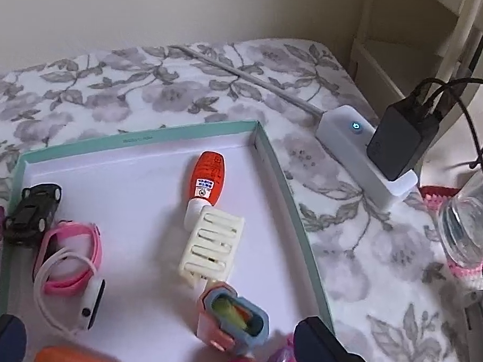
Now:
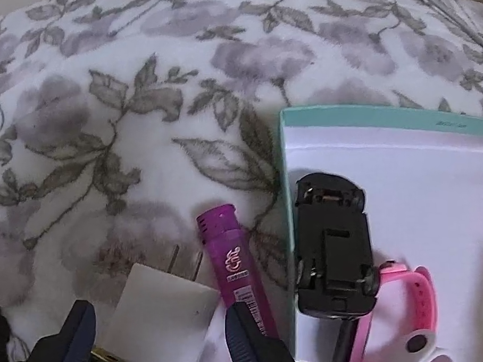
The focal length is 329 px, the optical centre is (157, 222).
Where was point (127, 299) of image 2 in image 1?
out of view
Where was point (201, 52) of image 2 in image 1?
[9, 129]
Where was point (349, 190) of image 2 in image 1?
[50, 188]
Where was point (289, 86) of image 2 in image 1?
[51, 141]
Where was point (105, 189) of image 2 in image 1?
out of view
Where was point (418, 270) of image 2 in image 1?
[89, 225]
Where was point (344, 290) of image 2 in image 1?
[21, 227]
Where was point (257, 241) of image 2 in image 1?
hidden
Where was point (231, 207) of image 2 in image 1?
[0, 207]
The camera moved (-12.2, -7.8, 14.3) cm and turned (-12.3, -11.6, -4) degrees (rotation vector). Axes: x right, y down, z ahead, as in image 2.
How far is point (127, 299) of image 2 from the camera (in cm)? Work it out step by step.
Same point in image 1: out of view, so can't triangulate
Estimated depth ~ 14.1 cm
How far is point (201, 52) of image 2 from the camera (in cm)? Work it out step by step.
Same point in image 1: (9, 129)
Lens distortion: too large to triangulate
Estimated depth ~ 20.5 cm
